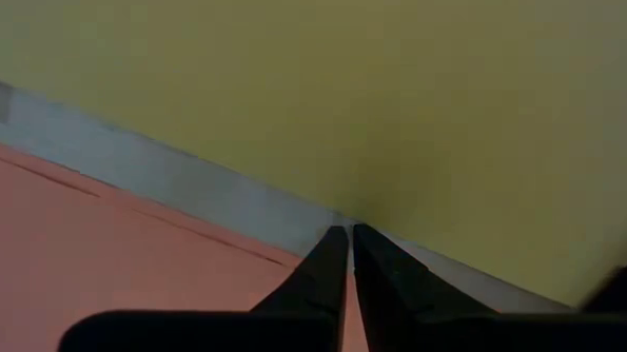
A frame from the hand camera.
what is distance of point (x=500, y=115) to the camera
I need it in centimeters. Around 9.7 centimeters
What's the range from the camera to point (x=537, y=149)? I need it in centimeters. Around 9.8 centimeters
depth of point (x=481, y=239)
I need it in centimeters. Around 10.5 centimeters
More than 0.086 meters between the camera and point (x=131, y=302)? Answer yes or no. Yes
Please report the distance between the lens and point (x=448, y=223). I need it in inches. Around 4.1 inches
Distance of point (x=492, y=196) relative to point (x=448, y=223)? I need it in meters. Around 0.015 meters
